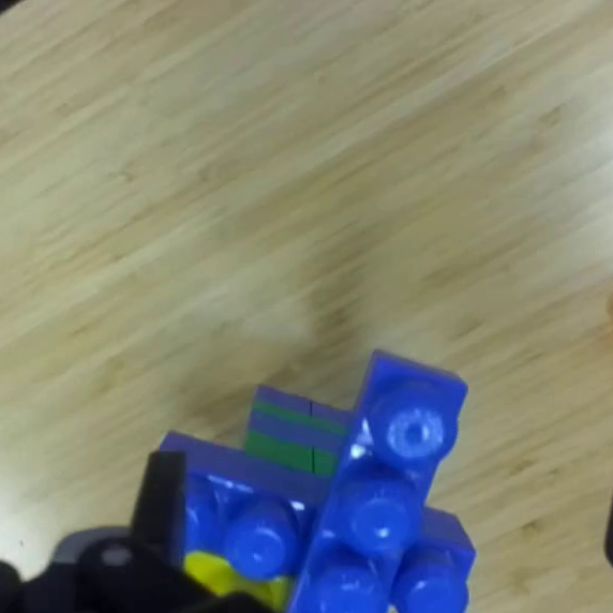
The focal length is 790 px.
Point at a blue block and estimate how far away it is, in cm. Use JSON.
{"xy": [255, 499], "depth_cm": 27.9}
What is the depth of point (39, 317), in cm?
45.2
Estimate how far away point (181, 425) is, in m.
0.463
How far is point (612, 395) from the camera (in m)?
0.445
